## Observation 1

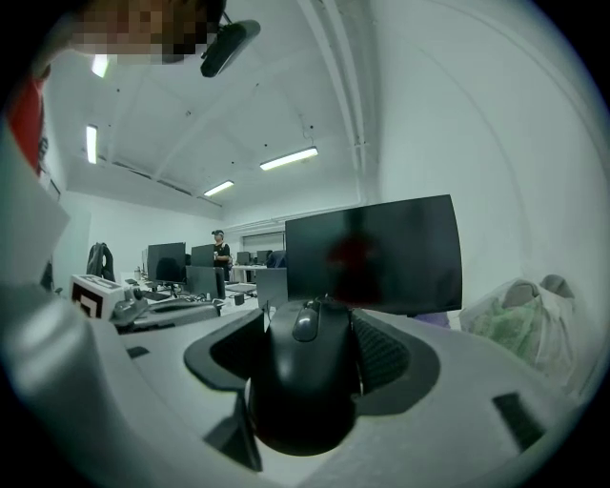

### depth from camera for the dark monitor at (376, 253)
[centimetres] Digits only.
43

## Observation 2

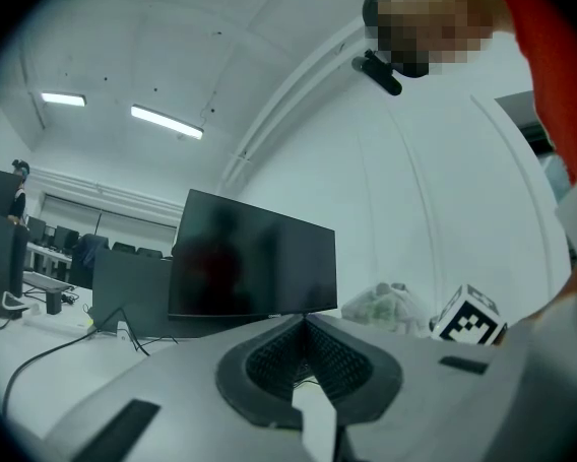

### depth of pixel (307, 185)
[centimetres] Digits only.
139

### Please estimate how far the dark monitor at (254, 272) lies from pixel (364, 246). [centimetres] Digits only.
63

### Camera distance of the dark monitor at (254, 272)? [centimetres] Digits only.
47

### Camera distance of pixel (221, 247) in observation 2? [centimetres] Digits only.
43

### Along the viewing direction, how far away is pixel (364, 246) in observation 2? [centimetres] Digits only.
80

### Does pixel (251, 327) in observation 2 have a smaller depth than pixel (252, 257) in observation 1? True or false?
true

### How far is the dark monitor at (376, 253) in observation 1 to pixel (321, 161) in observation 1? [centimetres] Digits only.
365

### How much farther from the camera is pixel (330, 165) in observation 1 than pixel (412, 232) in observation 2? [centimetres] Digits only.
297

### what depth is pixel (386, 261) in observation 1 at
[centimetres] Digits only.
42

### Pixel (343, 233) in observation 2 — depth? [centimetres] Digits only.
94

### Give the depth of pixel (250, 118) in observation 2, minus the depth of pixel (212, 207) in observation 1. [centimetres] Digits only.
-262

